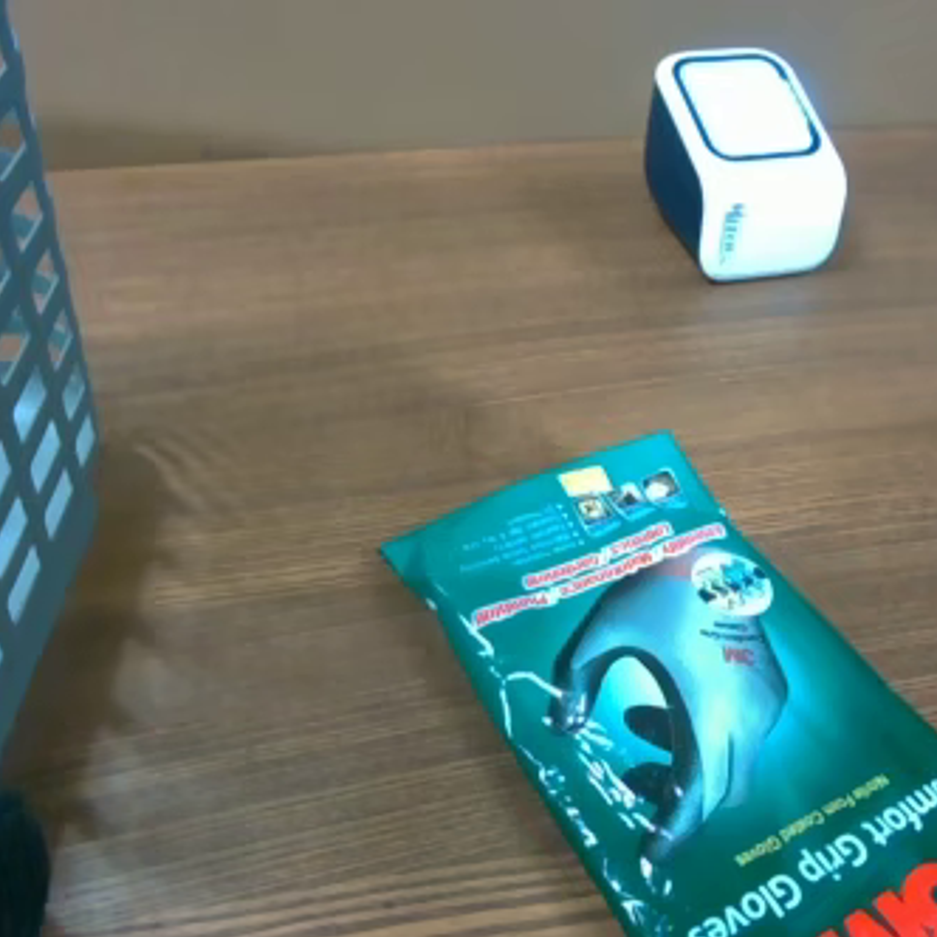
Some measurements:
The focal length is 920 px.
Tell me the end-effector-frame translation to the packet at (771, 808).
Right: 3.1 in / down: 5.4 in / forward: 5.7 in.
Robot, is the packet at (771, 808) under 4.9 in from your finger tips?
No.
